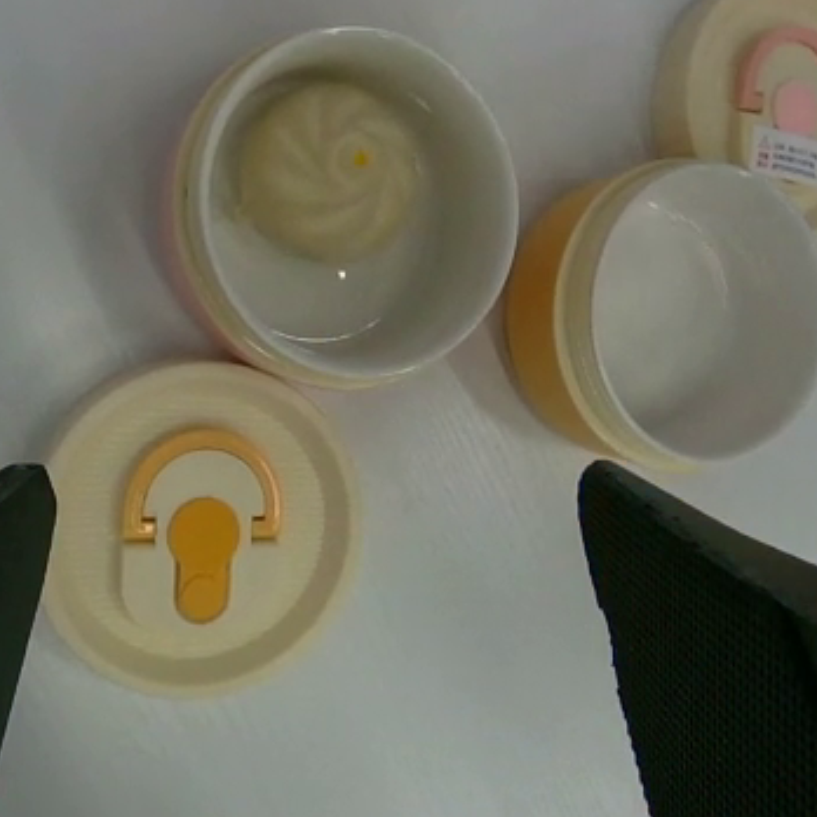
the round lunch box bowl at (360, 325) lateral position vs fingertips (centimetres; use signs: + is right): 1.9
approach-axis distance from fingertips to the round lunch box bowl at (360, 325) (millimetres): 142
